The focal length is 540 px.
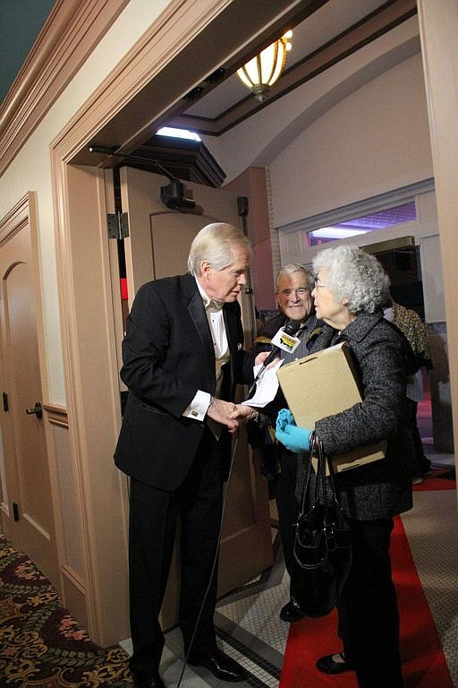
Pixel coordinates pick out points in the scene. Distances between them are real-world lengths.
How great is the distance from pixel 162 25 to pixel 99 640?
2396 millimetres

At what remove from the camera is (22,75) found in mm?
2742

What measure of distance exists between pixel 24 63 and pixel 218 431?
207 cm

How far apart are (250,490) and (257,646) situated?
2.52 ft

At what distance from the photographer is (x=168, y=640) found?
2.36 metres

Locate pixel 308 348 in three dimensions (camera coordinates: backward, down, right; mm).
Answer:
(-2229, 17, 327)

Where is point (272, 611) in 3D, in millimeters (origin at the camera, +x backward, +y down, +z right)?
(-2533, 1254, 204)

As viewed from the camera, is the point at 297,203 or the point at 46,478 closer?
the point at 46,478

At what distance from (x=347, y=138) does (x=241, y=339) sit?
13.2ft

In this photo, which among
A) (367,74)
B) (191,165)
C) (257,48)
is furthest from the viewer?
(367,74)

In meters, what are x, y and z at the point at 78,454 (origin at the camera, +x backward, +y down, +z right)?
(-2.41, 0.49, -0.67)

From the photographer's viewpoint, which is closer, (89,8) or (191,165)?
(89,8)

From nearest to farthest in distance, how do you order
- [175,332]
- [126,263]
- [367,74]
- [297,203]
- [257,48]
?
1. [257,48]
2. [175,332]
3. [126,263]
4. [367,74]
5. [297,203]

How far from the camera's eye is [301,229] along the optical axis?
6340 millimetres

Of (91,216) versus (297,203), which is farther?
(297,203)

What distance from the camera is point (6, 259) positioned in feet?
11.2

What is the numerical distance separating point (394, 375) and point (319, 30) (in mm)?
4309

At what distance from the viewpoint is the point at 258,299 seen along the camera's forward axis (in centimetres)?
627

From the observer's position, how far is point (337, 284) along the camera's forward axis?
5.38 feet

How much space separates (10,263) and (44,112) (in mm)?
1024

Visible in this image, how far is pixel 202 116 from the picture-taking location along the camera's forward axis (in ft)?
21.2

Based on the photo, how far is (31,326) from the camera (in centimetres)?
312

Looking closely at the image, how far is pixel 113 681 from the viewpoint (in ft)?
6.85
